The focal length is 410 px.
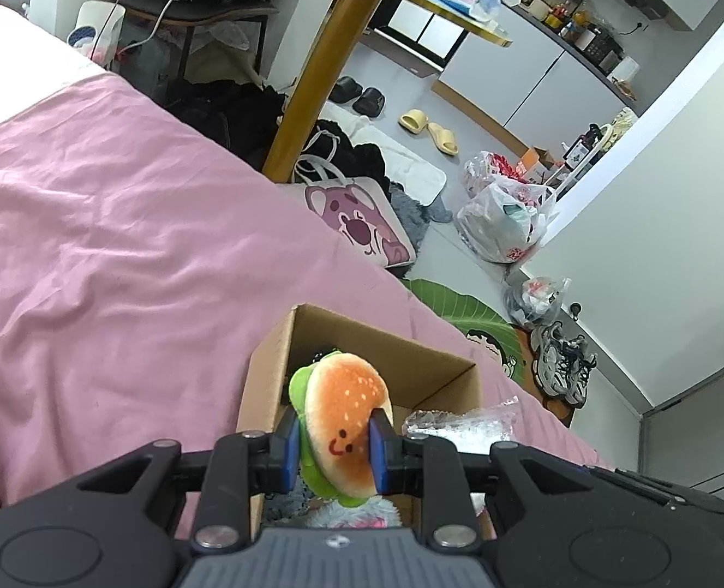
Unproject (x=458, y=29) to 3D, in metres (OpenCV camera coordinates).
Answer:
(0.670, -1.784, 2.254)

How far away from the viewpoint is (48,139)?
0.33m

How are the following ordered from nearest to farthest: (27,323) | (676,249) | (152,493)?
(152,493)
(27,323)
(676,249)

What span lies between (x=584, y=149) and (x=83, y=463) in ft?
5.22

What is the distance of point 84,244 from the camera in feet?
0.97

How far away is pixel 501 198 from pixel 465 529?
4.268ft

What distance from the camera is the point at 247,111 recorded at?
0.99 metres

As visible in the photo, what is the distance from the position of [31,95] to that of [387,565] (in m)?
0.60

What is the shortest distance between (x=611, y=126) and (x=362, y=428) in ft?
5.07

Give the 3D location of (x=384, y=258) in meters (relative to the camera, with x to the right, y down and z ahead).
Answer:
(0.057, -0.090, 1.024)

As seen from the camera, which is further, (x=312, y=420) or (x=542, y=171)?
(x=542, y=171)

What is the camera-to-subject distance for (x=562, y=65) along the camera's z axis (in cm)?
174.7

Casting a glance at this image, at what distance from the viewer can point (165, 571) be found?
0.04m

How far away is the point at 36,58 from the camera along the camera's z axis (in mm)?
380

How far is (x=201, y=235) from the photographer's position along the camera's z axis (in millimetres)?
357

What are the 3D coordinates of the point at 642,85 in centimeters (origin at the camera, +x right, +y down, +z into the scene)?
(161.2, -121.5, 167.5)

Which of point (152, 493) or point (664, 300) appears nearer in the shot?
point (152, 493)

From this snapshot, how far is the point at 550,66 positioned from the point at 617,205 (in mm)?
1241

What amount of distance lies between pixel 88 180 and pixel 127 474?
1.214 ft

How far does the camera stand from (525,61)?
1.83 meters

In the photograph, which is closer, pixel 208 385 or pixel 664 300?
pixel 208 385

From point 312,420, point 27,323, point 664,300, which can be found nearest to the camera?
point 312,420

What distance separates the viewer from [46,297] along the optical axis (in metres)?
0.25
